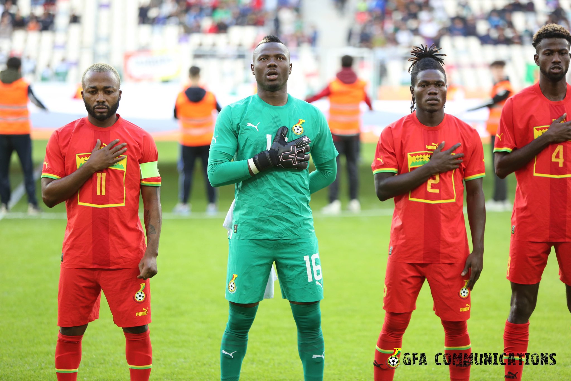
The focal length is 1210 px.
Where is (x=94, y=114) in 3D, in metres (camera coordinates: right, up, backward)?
(-0.99, 0.39, -6.26)

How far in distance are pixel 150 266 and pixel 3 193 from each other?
13.7m

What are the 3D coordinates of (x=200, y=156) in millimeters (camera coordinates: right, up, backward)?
(-1386, 558, -19797)

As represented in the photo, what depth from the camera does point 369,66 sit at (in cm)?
2914

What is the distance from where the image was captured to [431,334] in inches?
389

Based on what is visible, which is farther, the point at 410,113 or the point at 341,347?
the point at 341,347

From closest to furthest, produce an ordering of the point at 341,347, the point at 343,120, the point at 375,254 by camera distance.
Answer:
the point at 341,347 → the point at 375,254 → the point at 343,120

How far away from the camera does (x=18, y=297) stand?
11.5 m

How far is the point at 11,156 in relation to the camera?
752 inches

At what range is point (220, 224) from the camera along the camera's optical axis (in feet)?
61.6

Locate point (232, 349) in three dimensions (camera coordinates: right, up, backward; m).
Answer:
(-0.29, -0.86, -6.56)

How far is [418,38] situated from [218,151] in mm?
41586

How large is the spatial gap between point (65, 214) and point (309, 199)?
13.6m

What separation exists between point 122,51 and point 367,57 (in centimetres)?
837

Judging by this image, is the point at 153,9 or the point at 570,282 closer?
the point at 570,282

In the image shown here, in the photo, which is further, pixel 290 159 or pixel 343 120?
pixel 343 120

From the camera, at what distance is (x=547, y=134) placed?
6828 mm

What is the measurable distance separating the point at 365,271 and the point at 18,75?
300 inches

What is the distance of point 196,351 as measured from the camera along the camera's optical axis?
29.8 ft

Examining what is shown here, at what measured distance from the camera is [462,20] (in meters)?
47.6

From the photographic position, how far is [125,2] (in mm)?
47000

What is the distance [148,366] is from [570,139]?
2.65 meters

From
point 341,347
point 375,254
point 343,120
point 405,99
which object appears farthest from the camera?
point 405,99
